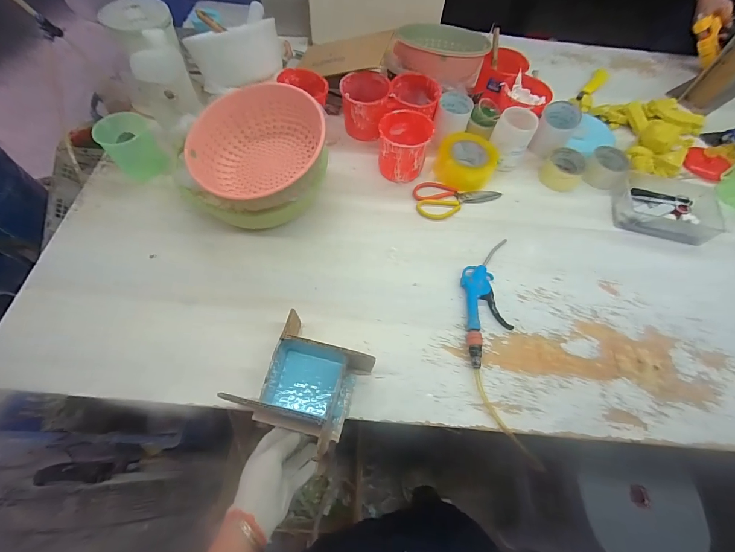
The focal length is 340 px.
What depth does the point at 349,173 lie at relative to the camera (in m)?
0.798

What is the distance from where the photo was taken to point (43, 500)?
100.1cm

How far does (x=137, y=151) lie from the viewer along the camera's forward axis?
2.380 ft

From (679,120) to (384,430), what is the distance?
52.15 inches

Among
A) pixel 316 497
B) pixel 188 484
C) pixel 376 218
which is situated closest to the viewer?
pixel 376 218

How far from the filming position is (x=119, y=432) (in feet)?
3.440

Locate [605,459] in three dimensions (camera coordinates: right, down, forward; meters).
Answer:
(0.582, 0.449, 0.823)

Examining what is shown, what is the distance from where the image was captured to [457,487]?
118.7cm

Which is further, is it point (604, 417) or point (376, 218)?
point (376, 218)

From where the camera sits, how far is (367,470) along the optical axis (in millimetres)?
1231

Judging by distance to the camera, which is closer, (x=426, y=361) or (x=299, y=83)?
(x=426, y=361)

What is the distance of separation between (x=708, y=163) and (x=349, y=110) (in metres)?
0.920

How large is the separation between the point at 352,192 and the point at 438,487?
3.590ft

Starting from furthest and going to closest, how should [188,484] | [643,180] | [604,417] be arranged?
[188,484] → [643,180] → [604,417]

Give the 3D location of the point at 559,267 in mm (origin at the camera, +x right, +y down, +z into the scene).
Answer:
(391, -18, 686)

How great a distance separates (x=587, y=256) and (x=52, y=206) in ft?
4.548

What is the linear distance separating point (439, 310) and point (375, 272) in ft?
0.492

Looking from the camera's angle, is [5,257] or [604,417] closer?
[604,417]

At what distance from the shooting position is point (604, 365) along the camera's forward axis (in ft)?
2.020

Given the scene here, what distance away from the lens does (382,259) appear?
0.702 m

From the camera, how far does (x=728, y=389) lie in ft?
2.060

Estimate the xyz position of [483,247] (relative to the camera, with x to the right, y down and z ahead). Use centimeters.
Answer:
(24.3, -5.9, 70.5)

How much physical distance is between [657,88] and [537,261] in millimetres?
900
